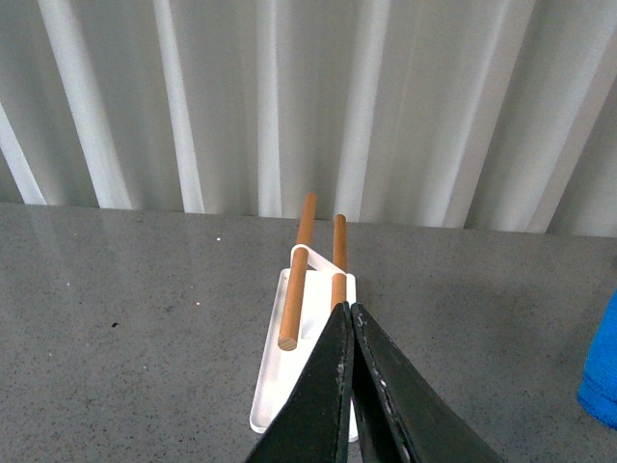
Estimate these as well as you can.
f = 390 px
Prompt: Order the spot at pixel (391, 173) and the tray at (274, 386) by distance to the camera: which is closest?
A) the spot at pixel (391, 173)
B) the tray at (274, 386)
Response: B) the tray at (274, 386)

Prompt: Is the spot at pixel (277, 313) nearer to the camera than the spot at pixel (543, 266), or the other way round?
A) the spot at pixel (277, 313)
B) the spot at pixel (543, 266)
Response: A) the spot at pixel (277, 313)

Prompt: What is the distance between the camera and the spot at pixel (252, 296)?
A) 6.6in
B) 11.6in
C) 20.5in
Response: C) 20.5in

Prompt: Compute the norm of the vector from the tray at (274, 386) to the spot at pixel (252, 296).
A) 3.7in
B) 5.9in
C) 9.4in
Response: B) 5.9in

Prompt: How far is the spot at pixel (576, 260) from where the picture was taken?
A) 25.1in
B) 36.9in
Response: A) 25.1in

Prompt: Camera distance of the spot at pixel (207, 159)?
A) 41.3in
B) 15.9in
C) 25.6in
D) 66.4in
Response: C) 25.6in

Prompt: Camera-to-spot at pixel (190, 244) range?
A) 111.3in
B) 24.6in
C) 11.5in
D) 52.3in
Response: B) 24.6in

